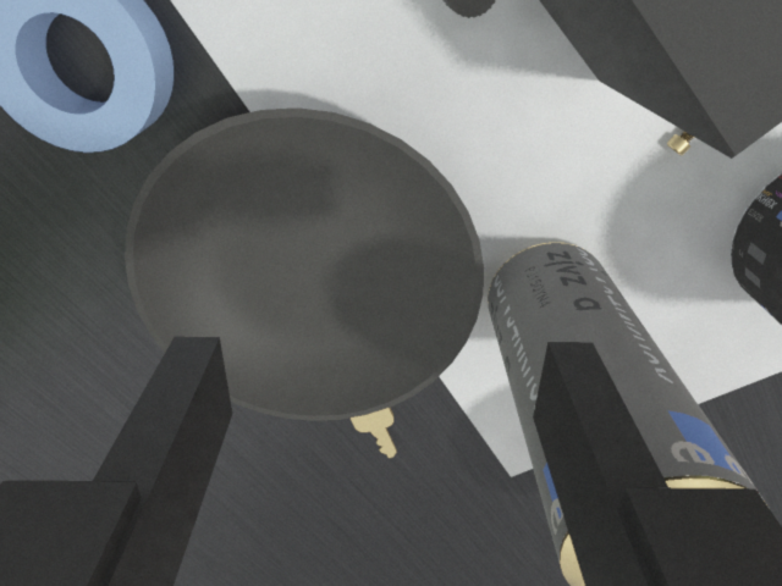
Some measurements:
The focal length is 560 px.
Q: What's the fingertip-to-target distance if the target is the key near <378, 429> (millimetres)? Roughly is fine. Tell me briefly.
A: I estimate 174 mm.
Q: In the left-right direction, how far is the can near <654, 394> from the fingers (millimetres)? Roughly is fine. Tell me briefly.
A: About 74 mm to the right.
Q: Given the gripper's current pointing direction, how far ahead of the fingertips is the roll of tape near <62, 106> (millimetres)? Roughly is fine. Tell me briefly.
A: About 104 mm along the axis.
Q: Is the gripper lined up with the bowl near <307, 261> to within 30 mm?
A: no
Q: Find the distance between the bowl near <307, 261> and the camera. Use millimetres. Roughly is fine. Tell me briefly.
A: Roughly 242 mm from the viewpoint.
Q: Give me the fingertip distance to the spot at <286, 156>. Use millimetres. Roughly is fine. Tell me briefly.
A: Looks like 118 mm.
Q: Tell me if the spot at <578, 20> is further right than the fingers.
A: yes
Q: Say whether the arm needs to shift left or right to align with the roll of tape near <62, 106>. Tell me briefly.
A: That's left.
